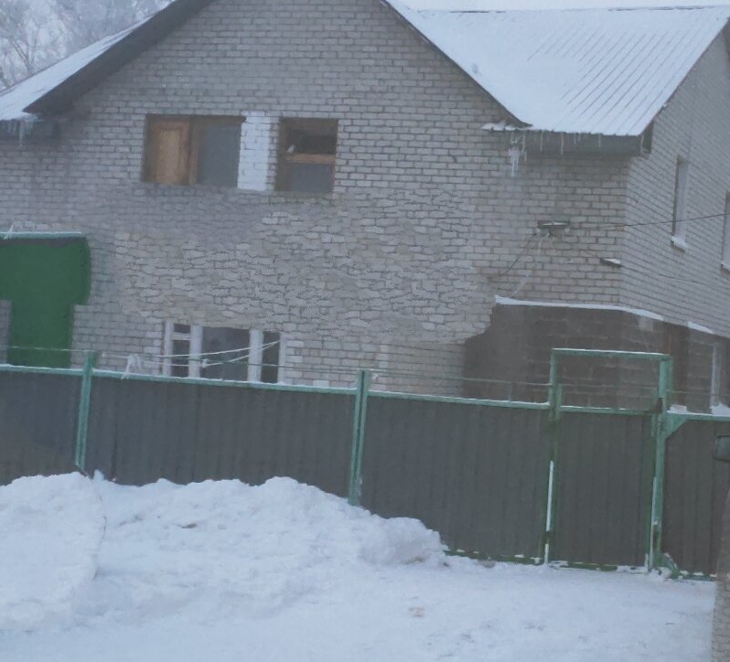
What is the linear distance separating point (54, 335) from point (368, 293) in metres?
4.45

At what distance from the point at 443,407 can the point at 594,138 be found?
474 centimetres

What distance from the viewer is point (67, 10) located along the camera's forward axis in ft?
100

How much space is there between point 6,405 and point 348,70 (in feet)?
20.7

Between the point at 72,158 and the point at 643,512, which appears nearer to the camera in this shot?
the point at 643,512

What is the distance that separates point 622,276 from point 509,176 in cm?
185

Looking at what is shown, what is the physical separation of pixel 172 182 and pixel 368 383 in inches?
244

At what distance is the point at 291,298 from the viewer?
50.4ft

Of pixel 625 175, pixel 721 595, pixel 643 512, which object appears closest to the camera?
pixel 721 595

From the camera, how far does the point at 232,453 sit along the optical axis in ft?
37.5

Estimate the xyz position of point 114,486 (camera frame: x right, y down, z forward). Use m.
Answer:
(-2.43, 1.51, 11.59)

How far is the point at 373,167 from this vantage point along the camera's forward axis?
1529 centimetres

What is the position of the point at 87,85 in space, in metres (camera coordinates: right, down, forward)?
(-3.76, -3.32, 16.15)

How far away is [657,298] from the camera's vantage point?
52.9ft

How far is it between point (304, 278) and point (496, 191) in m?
2.68

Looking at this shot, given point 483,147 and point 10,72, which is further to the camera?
point 10,72

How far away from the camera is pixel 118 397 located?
11806mm

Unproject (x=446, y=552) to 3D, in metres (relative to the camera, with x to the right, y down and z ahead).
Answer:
(0.74, 2.01, 10.84)

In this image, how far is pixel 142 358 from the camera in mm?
15859

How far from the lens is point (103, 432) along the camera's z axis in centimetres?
1185

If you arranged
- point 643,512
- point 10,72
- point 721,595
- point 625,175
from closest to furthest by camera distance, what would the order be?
point 721,595
point 643,512
point 625,175
point 10,72

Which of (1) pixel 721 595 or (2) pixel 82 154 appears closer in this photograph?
(1) pixel 721 595

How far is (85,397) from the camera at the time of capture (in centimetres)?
1188
